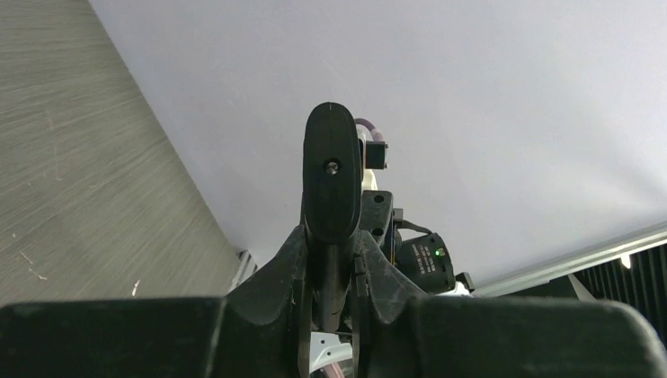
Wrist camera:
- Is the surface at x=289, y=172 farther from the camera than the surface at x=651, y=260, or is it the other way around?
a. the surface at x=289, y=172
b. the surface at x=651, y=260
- b.
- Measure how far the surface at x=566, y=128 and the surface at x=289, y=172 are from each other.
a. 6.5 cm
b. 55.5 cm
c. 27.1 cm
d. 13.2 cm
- b.
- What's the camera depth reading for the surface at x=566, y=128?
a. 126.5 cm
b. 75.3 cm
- b.
